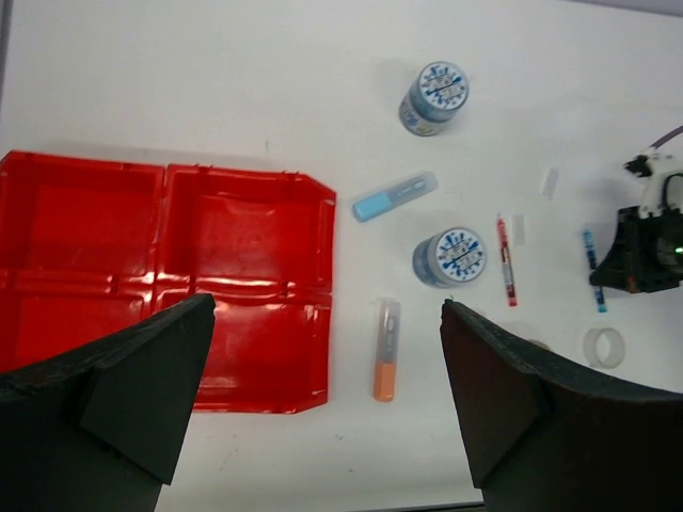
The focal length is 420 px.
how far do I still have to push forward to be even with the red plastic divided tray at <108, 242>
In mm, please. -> About 227 millimetres
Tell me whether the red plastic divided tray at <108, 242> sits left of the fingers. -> Yes
